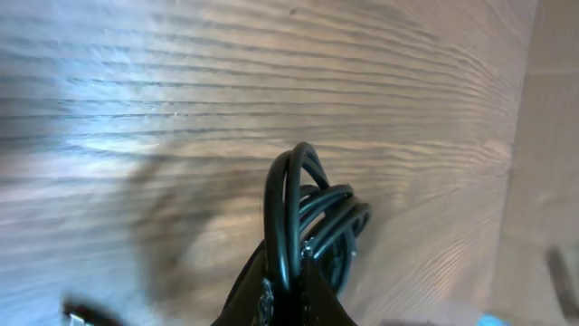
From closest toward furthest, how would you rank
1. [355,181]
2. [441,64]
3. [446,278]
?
[355,181]
[441,64]
[446,278]

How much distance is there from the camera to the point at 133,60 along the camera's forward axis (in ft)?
0.419

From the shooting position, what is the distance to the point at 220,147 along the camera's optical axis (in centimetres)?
16.3

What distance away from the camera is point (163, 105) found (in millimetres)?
139

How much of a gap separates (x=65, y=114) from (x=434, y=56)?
34.7cm

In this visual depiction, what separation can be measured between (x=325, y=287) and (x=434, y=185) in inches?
14.31

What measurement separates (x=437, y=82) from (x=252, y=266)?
0.344 m

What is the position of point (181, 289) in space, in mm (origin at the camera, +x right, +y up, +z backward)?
(-59, -68, -159)

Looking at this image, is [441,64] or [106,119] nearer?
[106,119]

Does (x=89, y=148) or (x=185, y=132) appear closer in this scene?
(x=89, y=148)

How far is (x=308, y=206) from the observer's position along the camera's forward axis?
5.53 inches

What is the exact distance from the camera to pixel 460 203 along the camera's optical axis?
0.466 m

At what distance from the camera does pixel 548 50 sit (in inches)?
24.97

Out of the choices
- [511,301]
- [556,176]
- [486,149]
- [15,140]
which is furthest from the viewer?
[511,301]

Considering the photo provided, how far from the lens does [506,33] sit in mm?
511

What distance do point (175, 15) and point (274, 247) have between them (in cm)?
11.8

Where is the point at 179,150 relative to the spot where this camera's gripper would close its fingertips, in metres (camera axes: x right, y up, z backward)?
(-0.055, 0.040, -0.052)

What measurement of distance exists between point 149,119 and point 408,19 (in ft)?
0.848

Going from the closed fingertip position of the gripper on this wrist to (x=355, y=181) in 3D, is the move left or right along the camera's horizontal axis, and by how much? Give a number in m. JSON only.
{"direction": "right", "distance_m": 0.058}

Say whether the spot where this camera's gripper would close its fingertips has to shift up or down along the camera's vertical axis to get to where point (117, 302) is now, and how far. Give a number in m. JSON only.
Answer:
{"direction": "down", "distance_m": 0.032}

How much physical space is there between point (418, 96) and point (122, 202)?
0.297m

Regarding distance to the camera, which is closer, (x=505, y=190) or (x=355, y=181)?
(x=355, y=181)

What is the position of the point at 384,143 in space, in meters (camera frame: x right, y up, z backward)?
(0.090, 0.019, -0.282)

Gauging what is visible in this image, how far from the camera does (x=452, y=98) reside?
1.260 ft

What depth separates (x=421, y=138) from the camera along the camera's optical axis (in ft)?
1.098

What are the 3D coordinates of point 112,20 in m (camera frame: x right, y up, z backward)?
(-0.073, 0.059, -0.120)

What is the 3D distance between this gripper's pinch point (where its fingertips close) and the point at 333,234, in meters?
0.055
